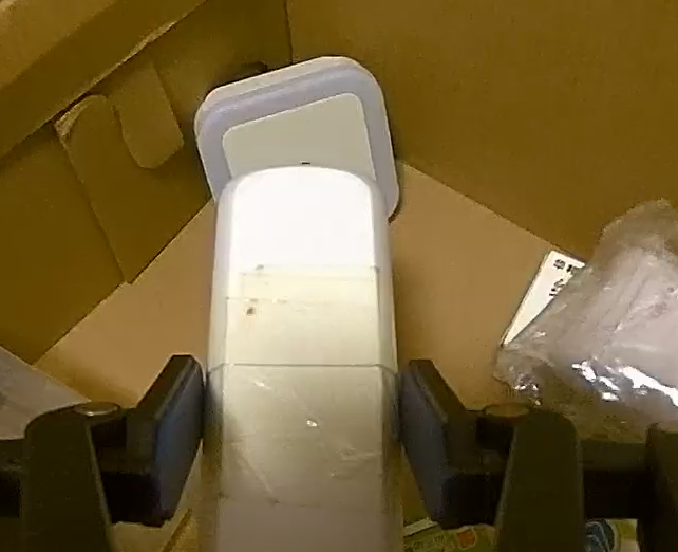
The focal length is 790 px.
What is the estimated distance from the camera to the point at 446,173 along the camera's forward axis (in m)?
0.291

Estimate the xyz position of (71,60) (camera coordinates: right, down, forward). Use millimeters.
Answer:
(-77, -61, 213)

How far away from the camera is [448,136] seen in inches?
10.76

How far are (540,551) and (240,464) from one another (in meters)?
0.075

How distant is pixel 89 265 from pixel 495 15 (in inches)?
6.25

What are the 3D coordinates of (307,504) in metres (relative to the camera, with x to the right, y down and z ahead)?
(-0.005, 0.040, 0.135)

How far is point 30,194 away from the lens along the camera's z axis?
8.92 inches

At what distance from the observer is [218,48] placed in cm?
25.6

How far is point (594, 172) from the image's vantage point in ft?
0.785

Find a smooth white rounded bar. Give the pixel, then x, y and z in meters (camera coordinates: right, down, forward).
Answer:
[297,312], at (-0.008, 0.007, 0.151)

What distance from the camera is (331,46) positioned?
10.76 inches

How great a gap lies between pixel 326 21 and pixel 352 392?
0.164 meters

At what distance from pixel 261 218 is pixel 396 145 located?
0.143 meters

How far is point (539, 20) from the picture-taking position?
212 millimetres

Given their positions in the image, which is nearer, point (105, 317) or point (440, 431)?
point (440, 431)

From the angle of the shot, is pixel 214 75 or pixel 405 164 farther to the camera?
pixel 405 164

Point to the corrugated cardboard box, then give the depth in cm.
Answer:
[534,60], 22.4 cm

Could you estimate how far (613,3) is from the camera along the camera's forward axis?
192mm

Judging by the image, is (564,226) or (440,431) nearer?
(440,431)
